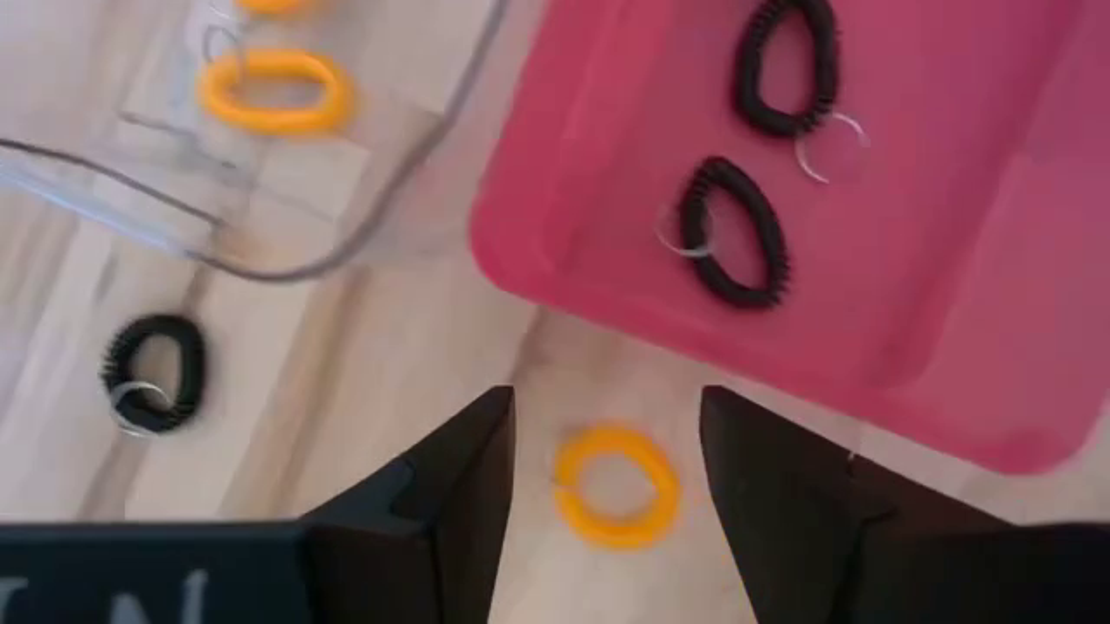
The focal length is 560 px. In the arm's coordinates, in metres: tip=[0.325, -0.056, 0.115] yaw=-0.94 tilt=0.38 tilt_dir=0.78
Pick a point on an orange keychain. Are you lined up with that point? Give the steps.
Orange keychain: at (614, 482)
Where the gripper would land: (603, 370)
Offset right in the picture ≈ 0.004 m
Offset up in the picture ≈ -0.047 m
Picture right, in the arm's axes = (cos(yaw), sin(yaw)) = (cos(-0.94), sin(-0.94)) = (0.590, -0.808)
Picture up, in the arm's axes = (-sin(yaw), cos(yaw)) = (0.808, 0.590)
Move = offset right × picture right + offset up × picture up = 0.004 × (0.590, -0.808) + (-0.047) × (0.808, 0.590) = (-0.036, -0.031) m
Goal = tip + move = (0.325, -0.056) + (-0.036, -0.031) = (0.289, -0.087) m
Length of the move = √((-0.036)² + (-0.031)²) = 0.048 m
Lined up (within 0.02 m)? 0.048 ≥ 0.02, so no
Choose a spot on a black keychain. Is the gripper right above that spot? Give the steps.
Black keychain: at (155, 368)
Where the gripper would land: (603, 370)
Offset right in the picture ≈ -0.203 m
Offset up in the picture ≈ 0.001 m
Picture right, in the arm's axes = (cos(yaw), sin(yaw)) = (cos(-0.94), sin(-0.94)) = (0.590, -0.808)
Picture up, in the arm's axes = (-sin(yaw), cos(yaw)) = (0.808, 0.590)
Move = offset right × picture right + offset up × picture up = -0.203 × (0.590, -0.808) + 0.001 × (0.808, 0.590) = (-0.119, 0.165) m
Goal = tip + move = (0.325, -0.056) + (-0.119, 0.165) = (0.206, 0.109) m
Length of the move = √((-0.119)² + 0.165²) = 0.203 m
Lined up (within 0.02 m)? 0.203 ≥ 0.02, so no
